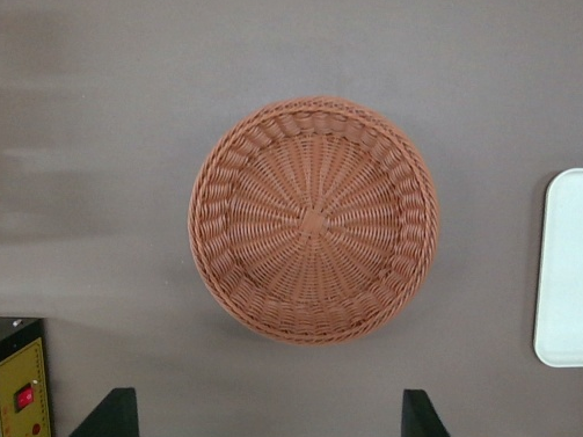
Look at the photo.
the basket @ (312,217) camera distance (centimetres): 57
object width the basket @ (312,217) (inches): 11
